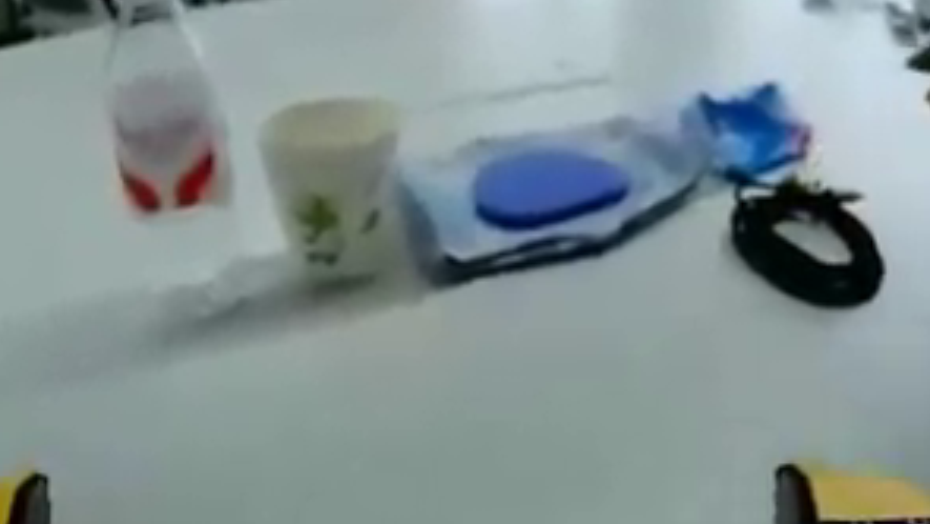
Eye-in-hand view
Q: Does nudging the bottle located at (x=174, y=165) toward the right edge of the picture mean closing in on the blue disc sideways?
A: Yes.
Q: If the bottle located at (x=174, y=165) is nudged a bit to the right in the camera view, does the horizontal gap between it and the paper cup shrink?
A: Yes.
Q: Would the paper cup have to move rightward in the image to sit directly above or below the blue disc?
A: Yes.
